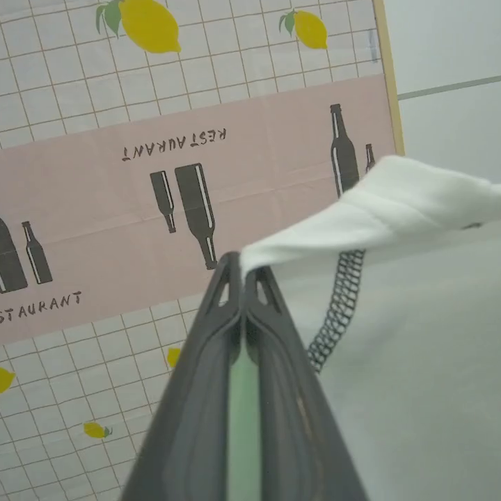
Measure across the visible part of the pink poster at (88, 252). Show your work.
True size ≈ 25.5 cm
Edge pixels: (60, 138), (104, 317)
Size in the image = √((104 − 60)² + (317 − 138)²) = 184 px
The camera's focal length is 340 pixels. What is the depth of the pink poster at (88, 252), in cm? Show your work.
Depth = focal length × true size / size in the image = 340 × 25.5 / 184 = 47.1 cm
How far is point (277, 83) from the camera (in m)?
0.470
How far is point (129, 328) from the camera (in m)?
0.505
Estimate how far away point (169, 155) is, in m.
0.470
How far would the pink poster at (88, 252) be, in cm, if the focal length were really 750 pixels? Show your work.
Depth = focal length × true size / size in the image = 750 × 25.5 / 184 = 103.9 cm
